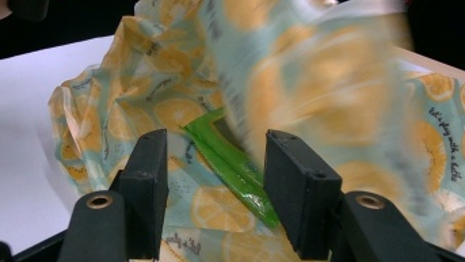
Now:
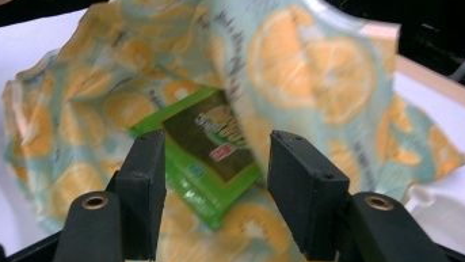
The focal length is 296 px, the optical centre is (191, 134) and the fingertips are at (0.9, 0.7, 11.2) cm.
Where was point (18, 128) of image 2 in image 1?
[68, 128]
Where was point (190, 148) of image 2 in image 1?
[242, 146]
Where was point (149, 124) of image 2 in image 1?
[201, 124]
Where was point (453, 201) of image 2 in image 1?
out of view
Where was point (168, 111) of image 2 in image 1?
[217, 114]
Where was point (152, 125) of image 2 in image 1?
[205, 125]
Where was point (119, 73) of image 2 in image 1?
[159, 77]
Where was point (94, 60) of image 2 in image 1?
[134, 68]
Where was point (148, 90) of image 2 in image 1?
[197, 96]
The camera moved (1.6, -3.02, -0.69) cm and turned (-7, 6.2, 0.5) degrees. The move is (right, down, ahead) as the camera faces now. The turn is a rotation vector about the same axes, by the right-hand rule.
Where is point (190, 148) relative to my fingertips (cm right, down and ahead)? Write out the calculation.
Same point in image 1: (242, 146)
Lens distortion: small
With the camera's turn undone = (242, 146) rotated by (7, -6.2, -0.5) degrees = (209, 110)
Parallax in y = 110 - 148 = -38 px
Pixels from centre = 110 - 134 = -24 px
Depth = (focal length * move down - pixels from centre * move ahead) / parallax = (296 * (-3.02) - (-24) * (-0.69)) / (-38) = (-893.92 - 16.56) / (-38) = -910.48 / (-38) = 24.0 cm
Right of the camera = (x - centre x) * depth / focal length = (190 - 191) * 24.0 / 296 = -0.1 cm
Down from the camera = (y - centre y) * depth / focal length = (148 - 134) * 24.0 / 296 = 1.1 cm
From the fingertips = (right, down, depth) - fingertips = (-0.1, 1.1, 24.0) - (0.9, 0.7, 11.2) = (-1.0, 0.4, 12.8) cm
Would closing now pinch that exact spot? no
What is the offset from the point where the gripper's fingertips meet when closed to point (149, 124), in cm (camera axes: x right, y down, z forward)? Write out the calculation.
Same point in image 1: (201, 124)
Lens distortion: small
With the camera's turn undone = (201, 124) rotated by (7, -6.2, -0.5) degrees = (169, 87)
Parallax in y = 87 - 124 = -37 px
Pixels from centre = 87 - 134 = -47 px
Depth = (focal length * move down - pixels from centre * move ahead) / parallax = (296 * (-3.02) - (-47) * (-0.69)) / (-37) = (-893.92 - 32.43) / (-37) = -926.35 / (-37) = 25.0 cm
Right of the camera = (x - centre x) * depth / focal length = (149 - 191) * 25.0 / 296 = -3.5 cm
Down from the camera = (y - centre y) * depth / focal length = (124 - 134) * 25.0 / 296 = -0.8 cm
From the fingertips = (right, down, depth) - fingertips = (-3.5, -0.8, 25.0) - (0.9, 0.7, 11.2) = (-4.4, -1.5, 13.8) cm
Would closing now pinch that exact spot? no
